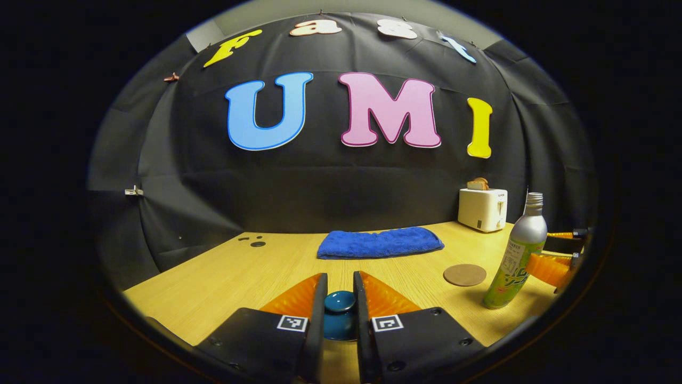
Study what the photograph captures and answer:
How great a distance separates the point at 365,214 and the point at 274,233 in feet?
1.264

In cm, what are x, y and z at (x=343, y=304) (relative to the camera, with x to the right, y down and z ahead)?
(0.3, 8.7, 10.1)

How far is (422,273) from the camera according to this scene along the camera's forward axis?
304 mm

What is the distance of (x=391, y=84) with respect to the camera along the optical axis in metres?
0.469

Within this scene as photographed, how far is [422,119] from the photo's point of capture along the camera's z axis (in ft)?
1.628

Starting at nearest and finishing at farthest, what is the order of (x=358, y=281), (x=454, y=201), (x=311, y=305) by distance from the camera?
(x=311, y=305)
(x=358, y=281)
(x=454, y=201)

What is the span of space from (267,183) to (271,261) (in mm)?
306

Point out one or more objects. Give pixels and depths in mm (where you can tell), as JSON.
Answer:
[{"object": "folded blue towel", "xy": [381, 242], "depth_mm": 464}, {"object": "teal teacup lid", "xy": [340, 302], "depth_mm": 103}, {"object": "wooden table", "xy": [229, 277], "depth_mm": 285}, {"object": "bottle", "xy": [518, 257]}, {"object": "round brown coaster", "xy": [464, 274], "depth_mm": 247}]

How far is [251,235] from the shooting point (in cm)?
63.1

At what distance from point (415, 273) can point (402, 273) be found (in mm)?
30

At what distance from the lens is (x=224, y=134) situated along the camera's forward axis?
48.5 cm

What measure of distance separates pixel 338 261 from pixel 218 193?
1.772 feet

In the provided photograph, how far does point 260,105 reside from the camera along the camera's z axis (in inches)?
18.54

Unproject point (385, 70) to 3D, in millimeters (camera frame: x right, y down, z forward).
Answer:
(173, -546, 458)

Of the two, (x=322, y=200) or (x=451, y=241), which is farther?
(x=322, y=200)

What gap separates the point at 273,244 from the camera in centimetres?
55.1

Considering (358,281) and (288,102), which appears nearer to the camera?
(358,281)

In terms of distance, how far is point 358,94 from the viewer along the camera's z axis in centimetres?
47.7
